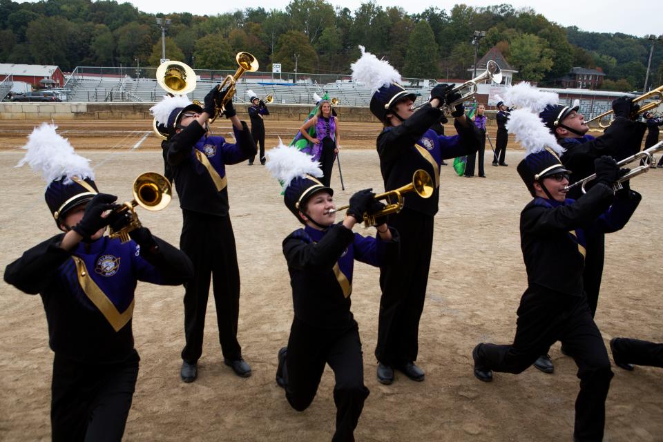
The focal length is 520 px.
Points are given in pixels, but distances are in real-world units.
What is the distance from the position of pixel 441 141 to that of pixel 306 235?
187cm

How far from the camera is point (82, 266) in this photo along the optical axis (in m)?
3.16

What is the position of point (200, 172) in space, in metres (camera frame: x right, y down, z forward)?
(-1.16, -0.43, 4.61)

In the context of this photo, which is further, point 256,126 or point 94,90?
point 94,90

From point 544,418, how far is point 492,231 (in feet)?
19.4

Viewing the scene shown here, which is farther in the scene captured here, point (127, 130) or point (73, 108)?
point (73, 108)

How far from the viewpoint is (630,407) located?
430cm

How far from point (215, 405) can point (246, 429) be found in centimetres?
46

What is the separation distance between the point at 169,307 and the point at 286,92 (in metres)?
44.2

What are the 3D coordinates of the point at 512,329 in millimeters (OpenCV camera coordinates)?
(1980, 1185, 5707)

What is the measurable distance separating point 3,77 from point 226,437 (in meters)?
89.5

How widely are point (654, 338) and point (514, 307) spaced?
4.75ft

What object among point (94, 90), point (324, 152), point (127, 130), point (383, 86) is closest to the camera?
point (383, 86)

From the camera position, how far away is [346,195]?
12.4 metres

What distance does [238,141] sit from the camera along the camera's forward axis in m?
4.85

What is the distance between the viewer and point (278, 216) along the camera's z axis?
34.4 ft

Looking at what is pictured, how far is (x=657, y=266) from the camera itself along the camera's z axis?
25.9 feet

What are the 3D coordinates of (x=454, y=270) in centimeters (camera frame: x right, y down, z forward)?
(178, 72, 757)

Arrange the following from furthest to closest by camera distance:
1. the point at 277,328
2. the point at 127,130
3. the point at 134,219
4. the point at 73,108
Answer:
the point at 73,108 > the point at 127,130 > the point at 277,328 > the point at 134,219

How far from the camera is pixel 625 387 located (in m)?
4.66

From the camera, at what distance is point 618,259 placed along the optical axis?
27.2 ft

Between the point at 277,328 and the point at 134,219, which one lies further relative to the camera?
the point at 277,328

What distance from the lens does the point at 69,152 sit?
3.33 m
